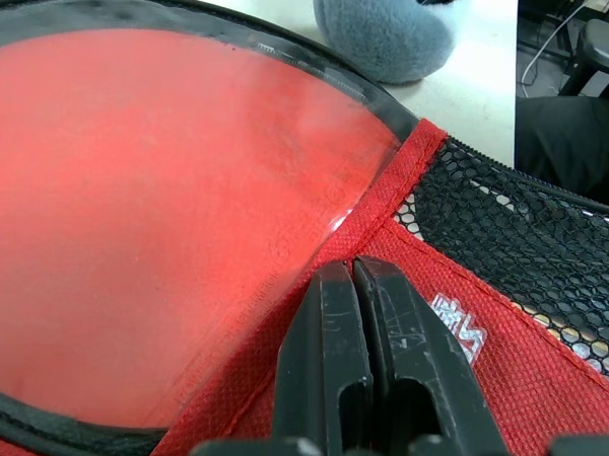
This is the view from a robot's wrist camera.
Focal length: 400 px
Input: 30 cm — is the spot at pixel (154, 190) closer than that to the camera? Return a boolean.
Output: true
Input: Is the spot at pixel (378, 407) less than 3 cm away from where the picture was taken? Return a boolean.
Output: false
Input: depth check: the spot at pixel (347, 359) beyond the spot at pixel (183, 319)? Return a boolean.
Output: false
